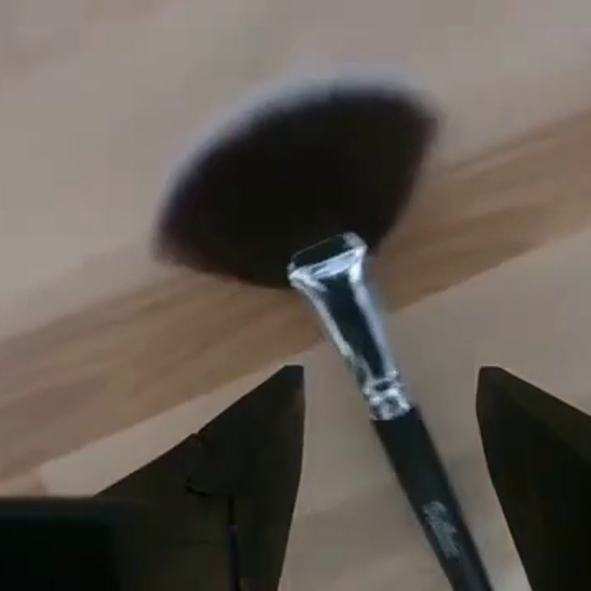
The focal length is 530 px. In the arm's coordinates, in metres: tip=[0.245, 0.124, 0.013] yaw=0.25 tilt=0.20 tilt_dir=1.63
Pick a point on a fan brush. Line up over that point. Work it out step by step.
Fan brush: at (343, 279)
Spot straight below the gripper: (383, 361)
Error right in the image ~ -0.010 m
Error up in the image ~ 0.021 m
Image right, in the arm's axes = (cos(yaw), sin(yaw)) = (cos(0.25), sin(0.25)) = (0.969, 0.247)
Image up, in the arm's axes = (-sin(yaw), cos(yaw)) = (-0.247, 0.969)
Move = error right * image right + error up * image up = -0.010 * (0.969, 0.247) + 0.021 * (-0.247, 0.969) = (-0.015, 0.018) m
Target = tip + move = (0.245, 0.124) + (-0.015, 0.018) = (0.230, 0.142) m
Length of the move = sqrt((-0.015)**2 + 0.018**2) = 0.023 m
Lined up before moving (within 0.02 m)? 0.023 >= 0.02, so no
